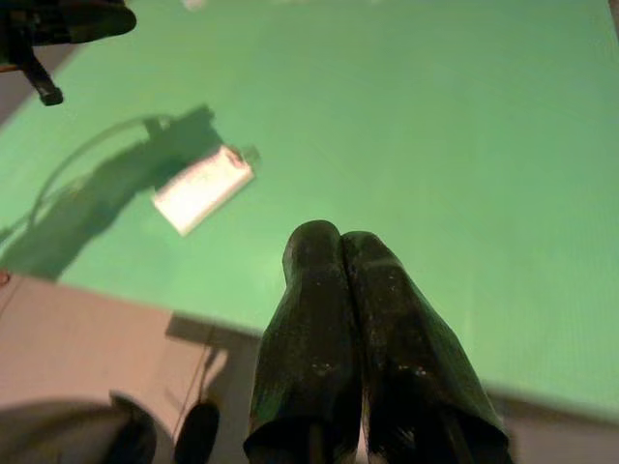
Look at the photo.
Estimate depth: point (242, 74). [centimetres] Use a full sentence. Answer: The range from the camera to point (242, 74) is 41.4 centimetres.
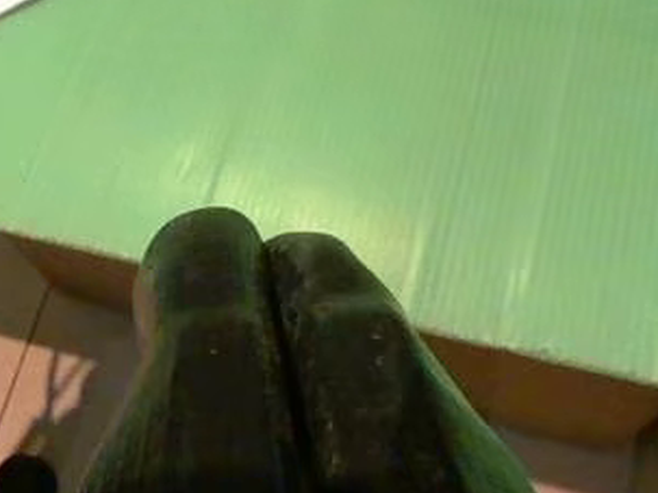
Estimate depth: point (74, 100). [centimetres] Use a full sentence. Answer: The range from the camera to point (74, 100) is 27.9 centimetres.
